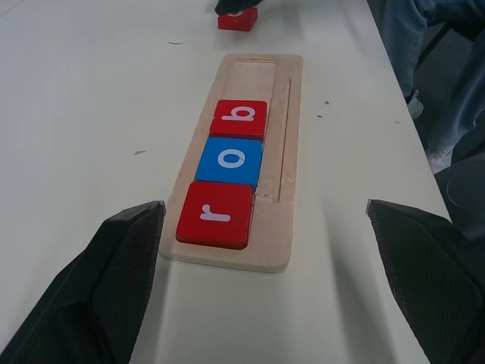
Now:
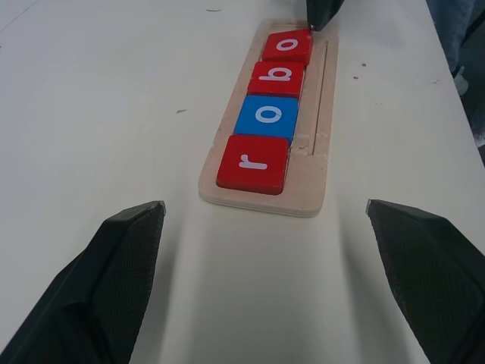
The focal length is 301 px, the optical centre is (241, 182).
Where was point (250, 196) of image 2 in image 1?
[213, 251]
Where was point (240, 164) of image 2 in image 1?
[202, 216]
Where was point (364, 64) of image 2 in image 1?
[327, 102]
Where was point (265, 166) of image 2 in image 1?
[228, 218]
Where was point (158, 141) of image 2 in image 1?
[113, 187]
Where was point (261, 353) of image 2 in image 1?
out of view
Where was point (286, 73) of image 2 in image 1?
[249, 113]
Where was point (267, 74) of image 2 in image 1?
[230, 114]
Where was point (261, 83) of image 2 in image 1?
[223, 123]
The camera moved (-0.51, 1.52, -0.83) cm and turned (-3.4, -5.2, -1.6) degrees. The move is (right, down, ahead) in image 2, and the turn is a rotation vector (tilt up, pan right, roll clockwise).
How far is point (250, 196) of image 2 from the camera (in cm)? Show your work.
Same point in image 1: (213, 251)
Lens distortion: small
Without the rotation = (213, 251) rotated by (3.4, 5.2, 1.6) degrees = (239, 232)
Disparity in y = 232 - 196 = 36 px
Pixels from centre = 232 - 182 = 50 px
Depth = (focal length · move down - pixels from centre · move ahead) / disparity = (301 · 1.52 - 50 · (-0.83)) / 36 = (457.52 - (-41.5)) / 36 = 499.02 / 36 = 13.9 cm
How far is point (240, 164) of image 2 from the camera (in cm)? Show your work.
Same point in image 1: (202, 216)
Lens distortion: small
Without the rotation = (202, 216) rotated by (3.4, 5.2, 1.6) degrees = (229, 197)
Disparity in y = 197 - 164 = 33 px
Pixels from centre = 197 - 182 = 15 px
Depth = (focal length · move down - pixels from centre · move ahead) / disparity = (301 · 1.52 - 15 · (-0.83)) / 33 = (457.52 - (-12.45)) / 33 = 469.97 / 33 = 14.2 cm
